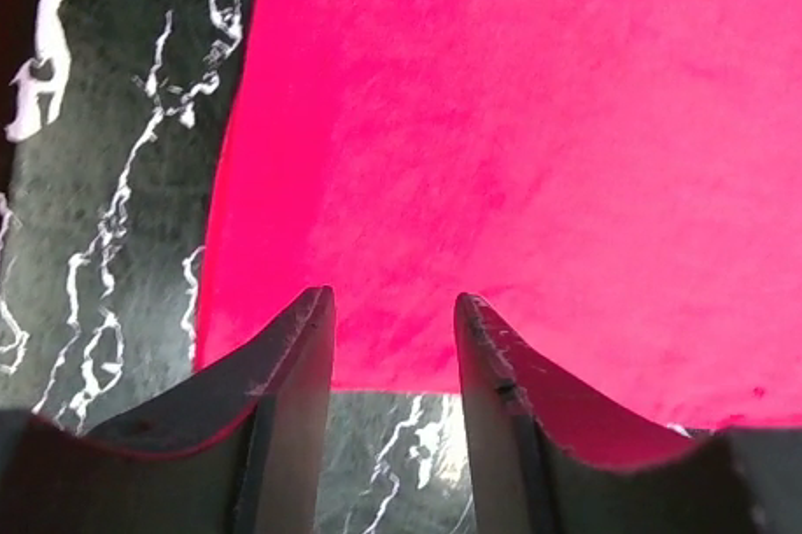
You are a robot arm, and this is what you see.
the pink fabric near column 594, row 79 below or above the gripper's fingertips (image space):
Above.
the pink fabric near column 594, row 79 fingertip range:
15.0cm.
